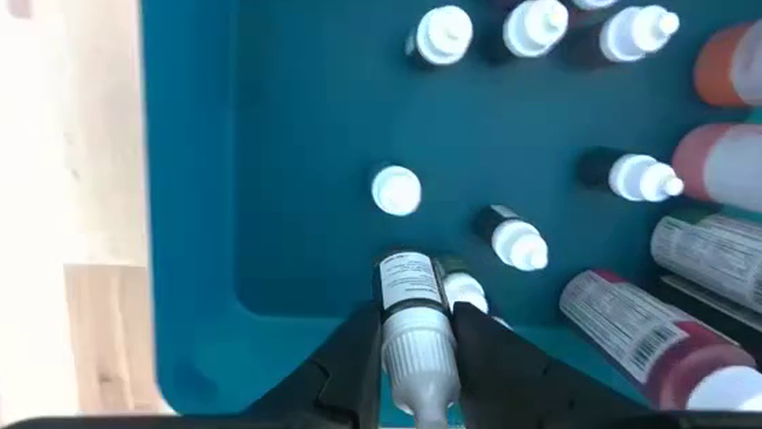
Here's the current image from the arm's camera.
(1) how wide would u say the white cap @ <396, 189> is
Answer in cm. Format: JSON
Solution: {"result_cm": 1.8}
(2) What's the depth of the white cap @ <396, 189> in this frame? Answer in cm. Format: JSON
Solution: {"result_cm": 16.4}
